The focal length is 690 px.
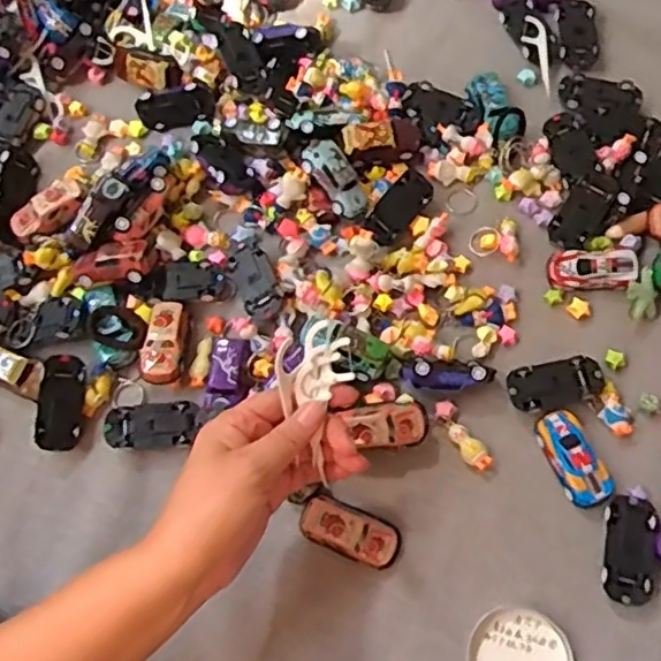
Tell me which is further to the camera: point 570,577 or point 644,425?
point 644,425

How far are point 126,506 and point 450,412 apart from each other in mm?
233

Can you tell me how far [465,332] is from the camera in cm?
50.6

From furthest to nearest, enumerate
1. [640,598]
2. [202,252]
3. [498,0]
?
1. [498,0]
2. [202,252]
3. [640,598]

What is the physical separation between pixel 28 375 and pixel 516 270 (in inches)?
14.52

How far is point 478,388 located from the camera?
1.601ft

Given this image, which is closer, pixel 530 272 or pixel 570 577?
pixel 570 577

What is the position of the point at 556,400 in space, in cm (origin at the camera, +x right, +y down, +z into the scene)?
(15.6, 4.8, 47.2)

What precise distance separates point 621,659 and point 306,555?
0.206m

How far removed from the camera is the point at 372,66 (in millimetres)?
581

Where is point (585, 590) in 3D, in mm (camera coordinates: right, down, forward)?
(161, 163, 431)

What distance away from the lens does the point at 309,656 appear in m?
0.433

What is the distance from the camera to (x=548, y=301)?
0.511m

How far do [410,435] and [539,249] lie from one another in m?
0.185

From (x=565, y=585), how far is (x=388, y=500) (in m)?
0.123

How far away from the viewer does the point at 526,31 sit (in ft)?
1.909

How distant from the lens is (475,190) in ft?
1.799

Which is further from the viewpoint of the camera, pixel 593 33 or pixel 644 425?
pixel 593 33

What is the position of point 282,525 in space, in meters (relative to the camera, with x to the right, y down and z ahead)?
(-0.032, 0.131, 0.460)

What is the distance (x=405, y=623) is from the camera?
43.7 centimetres

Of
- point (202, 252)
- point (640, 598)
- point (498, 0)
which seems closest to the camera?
point (640, 598)

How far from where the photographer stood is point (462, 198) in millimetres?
549

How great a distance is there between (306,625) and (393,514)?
0.294 ft
